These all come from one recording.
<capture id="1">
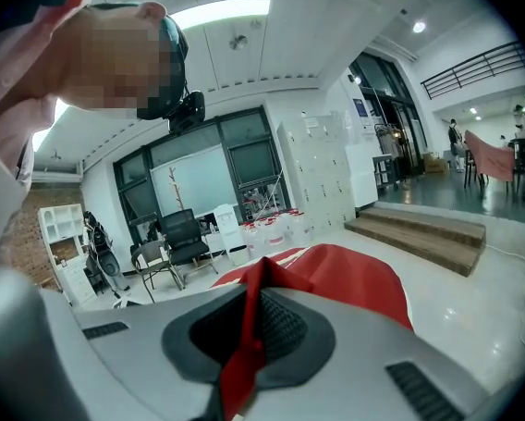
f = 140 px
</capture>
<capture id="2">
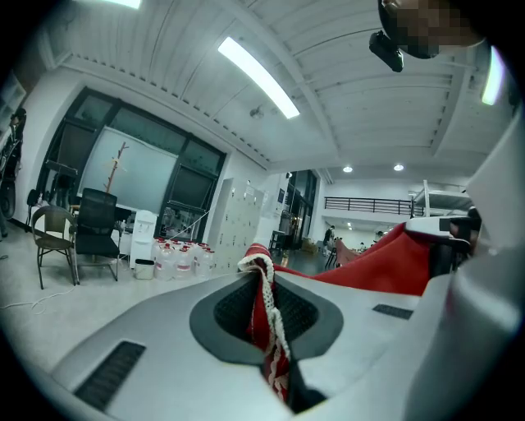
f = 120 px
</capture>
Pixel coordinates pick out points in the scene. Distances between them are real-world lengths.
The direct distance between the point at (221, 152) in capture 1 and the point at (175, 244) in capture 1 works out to one hundred eighty-four centimetres.
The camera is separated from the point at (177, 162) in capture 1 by two hundred forty centimetres.
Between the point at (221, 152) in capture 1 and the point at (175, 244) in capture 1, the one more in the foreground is the point at (175, 244) in capture 1.
